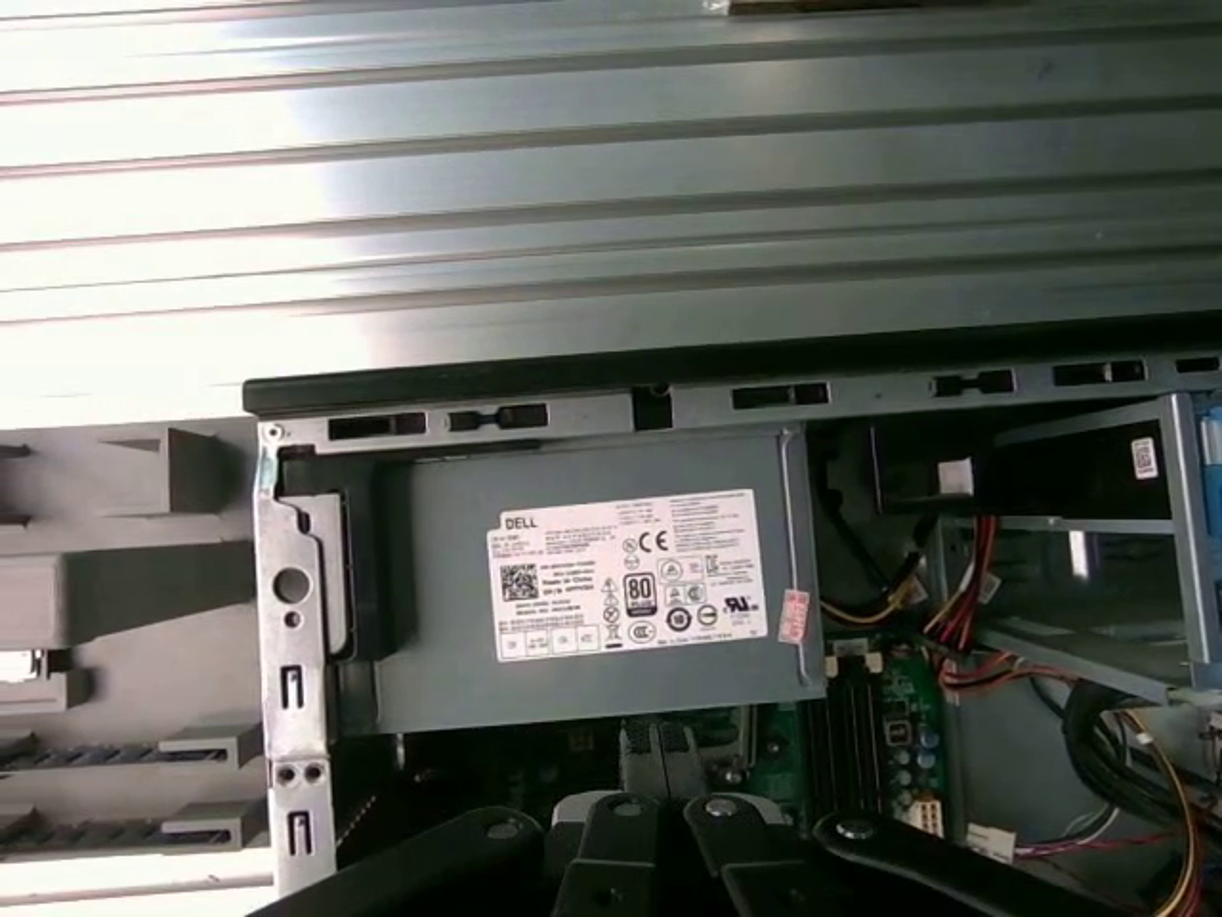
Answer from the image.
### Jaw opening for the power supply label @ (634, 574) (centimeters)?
About 4.2 cm.

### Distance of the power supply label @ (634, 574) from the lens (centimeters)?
About 21.6 cm.

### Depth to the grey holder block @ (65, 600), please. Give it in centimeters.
About 22.8 cm.

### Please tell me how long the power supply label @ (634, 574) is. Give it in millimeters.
About 77 mm.

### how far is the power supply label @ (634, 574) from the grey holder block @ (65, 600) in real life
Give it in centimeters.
About 17.4 cm.

